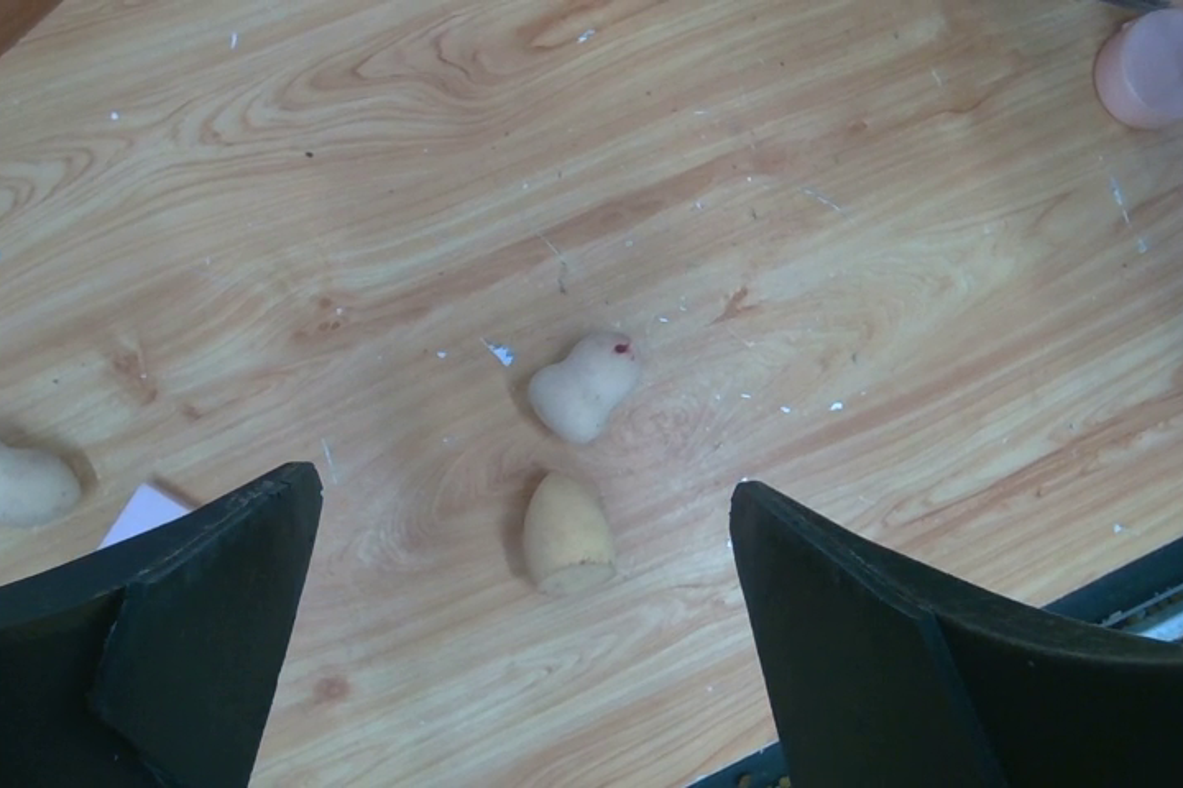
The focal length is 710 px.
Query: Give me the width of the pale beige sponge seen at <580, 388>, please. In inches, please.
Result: approximately 1.3 in
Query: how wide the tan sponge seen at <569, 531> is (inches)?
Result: approximately 1.5 in
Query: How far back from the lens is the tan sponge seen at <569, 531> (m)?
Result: approximately 0.299 m
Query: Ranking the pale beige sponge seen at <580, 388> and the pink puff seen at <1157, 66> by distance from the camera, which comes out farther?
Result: the pink puff
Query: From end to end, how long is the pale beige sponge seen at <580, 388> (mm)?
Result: approximately 50 mm
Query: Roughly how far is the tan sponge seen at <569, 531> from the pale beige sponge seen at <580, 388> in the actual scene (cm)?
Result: approximately 6.0 cm
